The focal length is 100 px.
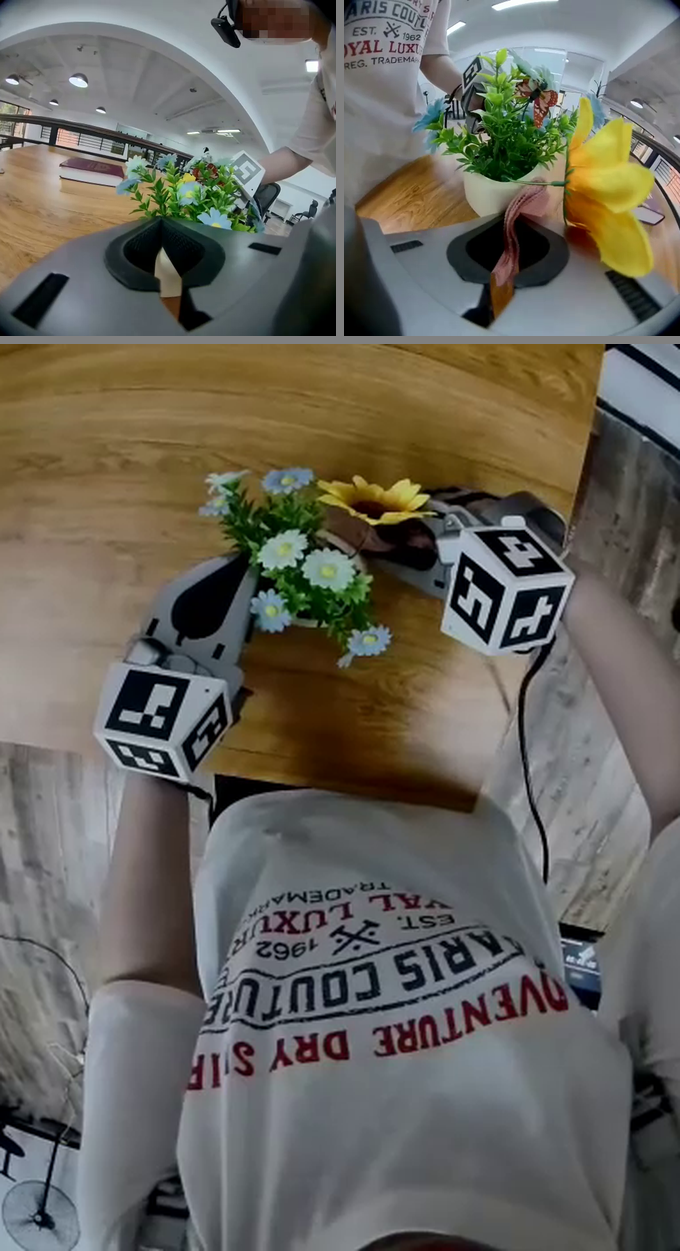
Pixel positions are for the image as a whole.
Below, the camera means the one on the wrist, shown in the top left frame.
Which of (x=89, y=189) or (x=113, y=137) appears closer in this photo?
(x=89, y=189)

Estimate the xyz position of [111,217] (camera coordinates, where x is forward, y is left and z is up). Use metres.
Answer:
(0.189, 0.126, -0.111)

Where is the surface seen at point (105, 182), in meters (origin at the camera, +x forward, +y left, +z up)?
(0.303, 0.213, -0.049)

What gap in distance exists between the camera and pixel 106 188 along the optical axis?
11.46 inches

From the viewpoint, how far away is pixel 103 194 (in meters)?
0.255

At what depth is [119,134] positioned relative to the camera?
77.7cm

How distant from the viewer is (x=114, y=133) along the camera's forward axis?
29.72 inches

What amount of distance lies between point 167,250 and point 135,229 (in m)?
0.046

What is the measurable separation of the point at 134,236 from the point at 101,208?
0.196 metres

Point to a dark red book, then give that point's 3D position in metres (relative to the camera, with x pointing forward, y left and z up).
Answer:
(92, 170), at (0.280, 0.254, -0.008)

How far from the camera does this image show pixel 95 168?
30.5cm

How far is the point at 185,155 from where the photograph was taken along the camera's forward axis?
3.689 ft

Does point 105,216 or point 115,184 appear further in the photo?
point 115,184

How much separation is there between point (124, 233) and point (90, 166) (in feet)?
1.148

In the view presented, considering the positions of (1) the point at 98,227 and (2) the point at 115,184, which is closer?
(1) the point at 98,227

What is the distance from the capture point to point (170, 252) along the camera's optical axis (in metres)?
0.082

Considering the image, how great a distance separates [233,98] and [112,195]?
204.8cm

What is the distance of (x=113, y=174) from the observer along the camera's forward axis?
1.053 feet
